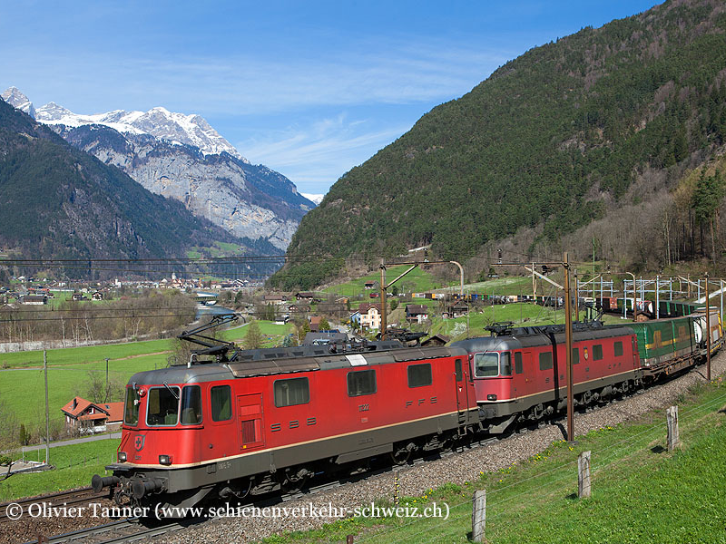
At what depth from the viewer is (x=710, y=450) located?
15.4 meters

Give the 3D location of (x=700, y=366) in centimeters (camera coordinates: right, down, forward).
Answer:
(2598, 732, 4594)

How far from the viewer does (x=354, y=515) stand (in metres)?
15.3

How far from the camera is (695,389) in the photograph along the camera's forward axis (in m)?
34.2

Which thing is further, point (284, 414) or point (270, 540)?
point (284, 414)

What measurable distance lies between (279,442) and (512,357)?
462 inches

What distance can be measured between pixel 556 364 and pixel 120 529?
19.6 meters

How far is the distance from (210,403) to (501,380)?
43.0ft

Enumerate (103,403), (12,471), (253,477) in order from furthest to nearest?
(103,403) → (12,471) → (253,477)

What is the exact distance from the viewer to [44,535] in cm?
1449

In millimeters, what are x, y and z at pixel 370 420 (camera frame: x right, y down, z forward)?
(248, 4717, 19106)

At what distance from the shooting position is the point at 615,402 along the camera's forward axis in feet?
105

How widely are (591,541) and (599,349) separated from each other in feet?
70.0

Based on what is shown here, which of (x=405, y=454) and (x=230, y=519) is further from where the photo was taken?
(x=405, y=454)

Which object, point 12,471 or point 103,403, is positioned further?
point 103,403

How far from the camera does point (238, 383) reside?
15798mm

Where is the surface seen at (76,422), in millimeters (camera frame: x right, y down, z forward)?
(-31045, 16419, 65836)

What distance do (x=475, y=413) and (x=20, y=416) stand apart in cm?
6387

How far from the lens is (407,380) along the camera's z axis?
20523 millimetres

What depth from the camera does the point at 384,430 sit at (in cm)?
1960

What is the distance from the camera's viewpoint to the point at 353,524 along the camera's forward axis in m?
14.9

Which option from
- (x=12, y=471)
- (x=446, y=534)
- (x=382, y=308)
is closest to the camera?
(x=446, y=534)

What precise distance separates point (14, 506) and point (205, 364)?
6.39 metres
